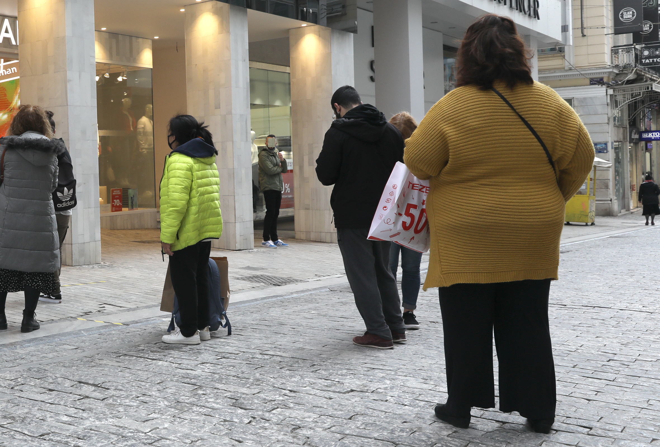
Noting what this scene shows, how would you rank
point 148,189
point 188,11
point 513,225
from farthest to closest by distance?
point 148,189, point 188,11, point 513,225

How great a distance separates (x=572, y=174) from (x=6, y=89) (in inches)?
503

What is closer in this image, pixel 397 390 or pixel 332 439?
pixel 332 439

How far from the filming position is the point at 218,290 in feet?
19.7

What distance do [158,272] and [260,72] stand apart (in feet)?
31.2

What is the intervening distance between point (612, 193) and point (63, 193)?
2640 centimetres

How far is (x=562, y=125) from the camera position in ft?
11.1

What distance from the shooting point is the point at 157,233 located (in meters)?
16.1

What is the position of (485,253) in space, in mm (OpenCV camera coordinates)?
(751, 146, 3385)

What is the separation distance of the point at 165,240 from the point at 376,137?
71.2 inches

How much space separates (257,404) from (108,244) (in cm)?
1024

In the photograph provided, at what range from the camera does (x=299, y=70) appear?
1546cm

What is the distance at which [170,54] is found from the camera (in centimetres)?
1803

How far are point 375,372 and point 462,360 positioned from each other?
1.31 m

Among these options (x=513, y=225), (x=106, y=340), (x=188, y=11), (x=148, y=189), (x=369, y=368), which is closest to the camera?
(x=513, y=225)

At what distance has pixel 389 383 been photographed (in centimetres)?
440

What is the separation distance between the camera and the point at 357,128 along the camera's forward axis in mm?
5320

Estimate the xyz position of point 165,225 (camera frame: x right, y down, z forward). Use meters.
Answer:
(-1.27, 0.02, 5.42)

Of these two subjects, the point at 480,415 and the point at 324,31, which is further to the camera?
the point at 324,31

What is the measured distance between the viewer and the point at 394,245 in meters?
6.58

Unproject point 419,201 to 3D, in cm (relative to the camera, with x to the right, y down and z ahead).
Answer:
(54, -13, 421)

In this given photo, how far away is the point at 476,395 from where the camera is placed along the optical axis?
11.4 ft

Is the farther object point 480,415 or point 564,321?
point 564,321
